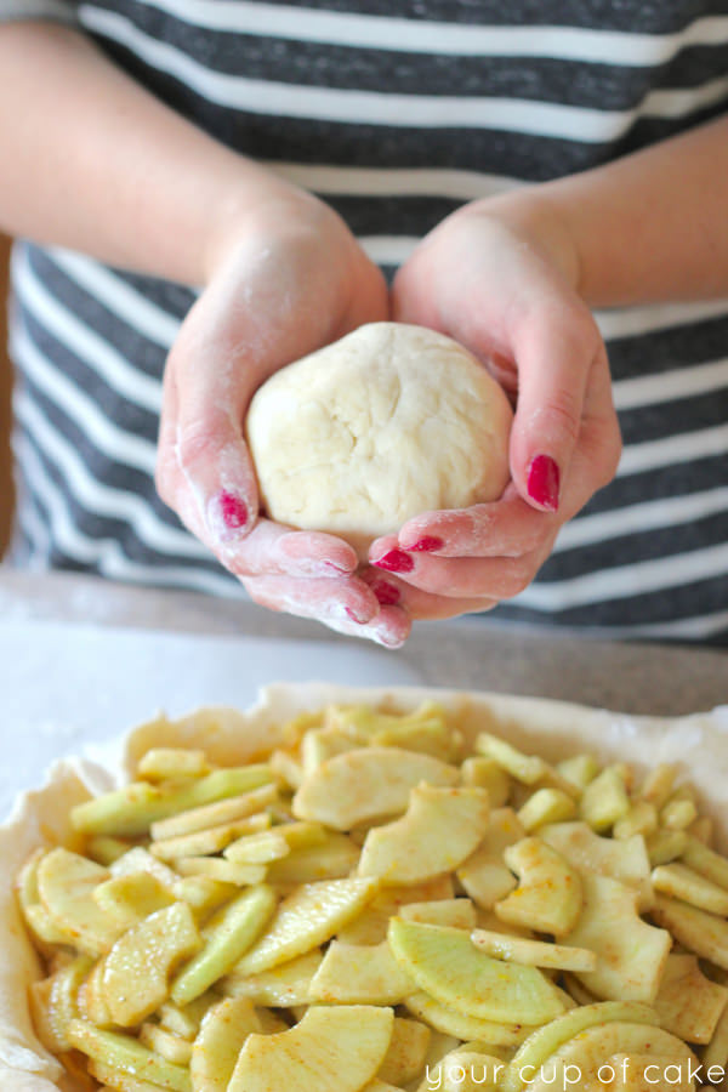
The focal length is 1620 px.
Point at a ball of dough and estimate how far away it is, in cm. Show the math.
Location: (377, 432)
Edge pixels: (254, 459), (508, 405)
Size in pixels = √((508 - 254)² + (459 - 405)²) = 260 px
Actual size ≈ 8.2 cm
Depth = focal length · actual size / size in pixels = 1620 · 8.2 / 260 = 51.1 cm
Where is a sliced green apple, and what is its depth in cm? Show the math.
Location: (471, 976)
Edge pixels: (388, 937), (558, 1014)
Size in pixels = √((558 - 388)² + (1014 - 937)²) = 187 px
Actual size ≈ 5.5 cm
Depth = focal length · actual size / size in pixels = 1620 · 5.5 / 187 = 47.6 cm
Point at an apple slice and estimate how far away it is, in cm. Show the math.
Location: (160, 800)
Edge pixels: (73, 824), (269, 773)
Size in pixels = √((269 - 73)² + (824 - 773)²) = 203 px
Actual size ≈ 6.9 cm
Depth = focal length · actual size / size in pixels = 1620 · 6.9 / 203 = 55.1 cm
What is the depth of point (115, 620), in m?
0.710
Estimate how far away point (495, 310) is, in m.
0.530
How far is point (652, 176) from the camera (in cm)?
60.1
